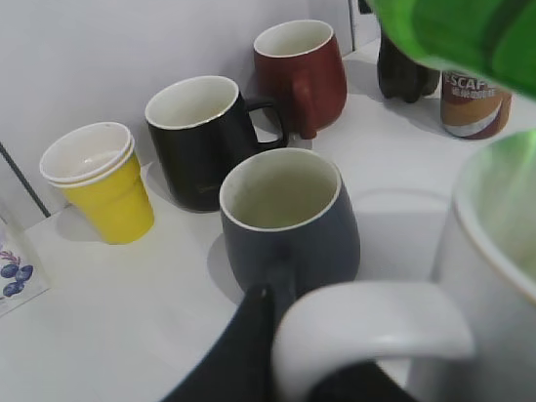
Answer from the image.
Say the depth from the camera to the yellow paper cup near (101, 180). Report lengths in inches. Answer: Its depth is about 14.1 inches.
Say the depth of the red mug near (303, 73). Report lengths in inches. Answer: Its depth is about 17.2 inches.
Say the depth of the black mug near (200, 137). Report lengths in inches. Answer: Its depth is about 14.8 inches.
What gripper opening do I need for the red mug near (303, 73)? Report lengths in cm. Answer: I'd estimate 8.6 centimeters.
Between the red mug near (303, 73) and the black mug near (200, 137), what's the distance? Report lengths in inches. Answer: 4.8 inches
